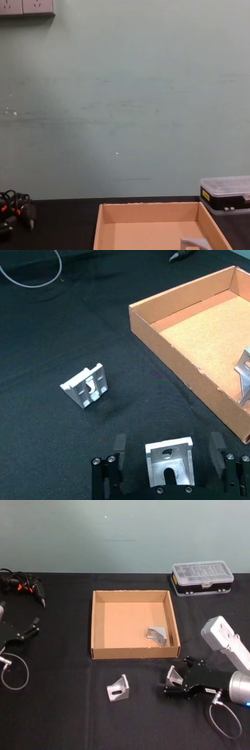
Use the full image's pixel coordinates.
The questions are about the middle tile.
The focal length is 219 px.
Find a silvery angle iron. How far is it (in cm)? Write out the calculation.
Location: (169, 465)
Opposite edges: (147, 463), (192, 460)
Size in the image = √((192 - 147)² + (463 - 460)²) = 45 px
Physical size ≈ 3.6 cm
Depth = focal length × physical size / size in the image = 219 × 3.6 / 45 = 17.5 cm
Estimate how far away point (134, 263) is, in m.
0.435
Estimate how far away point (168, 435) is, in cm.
20.7
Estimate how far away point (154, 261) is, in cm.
44.0
